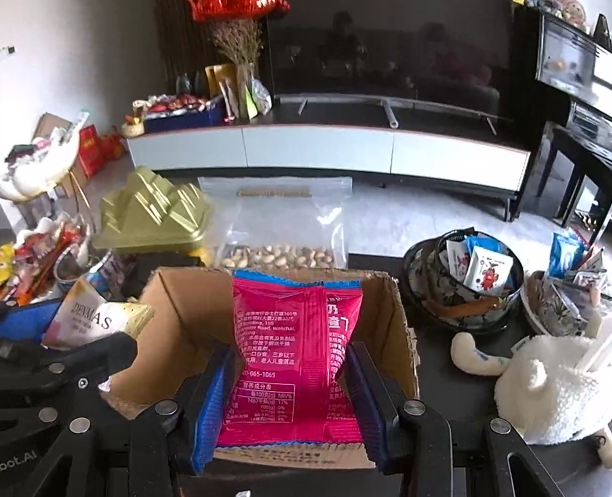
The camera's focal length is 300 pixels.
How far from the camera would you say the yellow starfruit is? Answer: I can't find the yellow starfruit in this picture.
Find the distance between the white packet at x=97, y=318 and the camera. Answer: 0.119m.
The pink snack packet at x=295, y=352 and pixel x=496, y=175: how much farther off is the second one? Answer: 1.065m.
